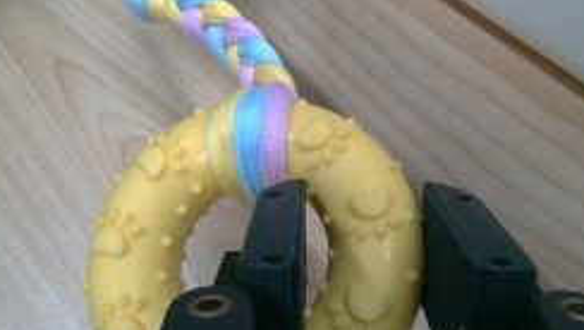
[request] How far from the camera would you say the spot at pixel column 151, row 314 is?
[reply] 101 mm
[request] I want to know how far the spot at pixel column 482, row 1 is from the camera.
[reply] 157 mm
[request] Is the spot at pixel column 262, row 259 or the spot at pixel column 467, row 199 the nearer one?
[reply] the spot at pixel column 262, row 259
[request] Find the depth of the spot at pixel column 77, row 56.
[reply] 197 mm
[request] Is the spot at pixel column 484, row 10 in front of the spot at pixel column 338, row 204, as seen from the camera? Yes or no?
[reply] no
